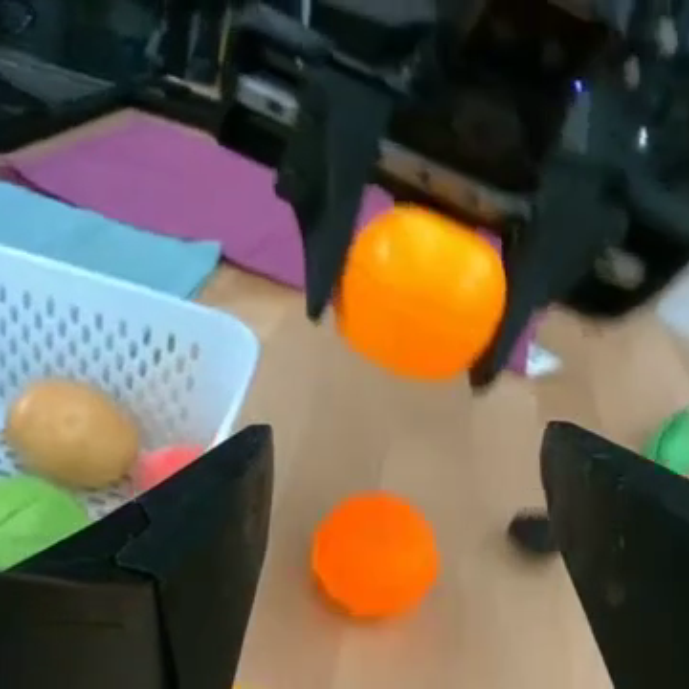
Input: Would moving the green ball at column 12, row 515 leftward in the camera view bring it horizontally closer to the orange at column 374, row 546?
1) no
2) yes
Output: 1
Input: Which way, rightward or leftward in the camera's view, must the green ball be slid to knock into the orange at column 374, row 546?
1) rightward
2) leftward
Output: 1
